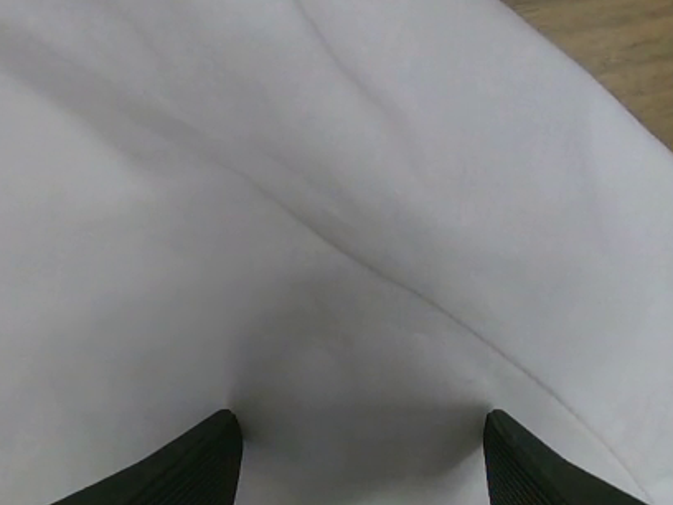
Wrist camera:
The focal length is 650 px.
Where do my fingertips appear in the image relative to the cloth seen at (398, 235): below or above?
below
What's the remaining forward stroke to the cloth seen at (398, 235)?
3.4 cm
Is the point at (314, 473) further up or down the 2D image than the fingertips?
down
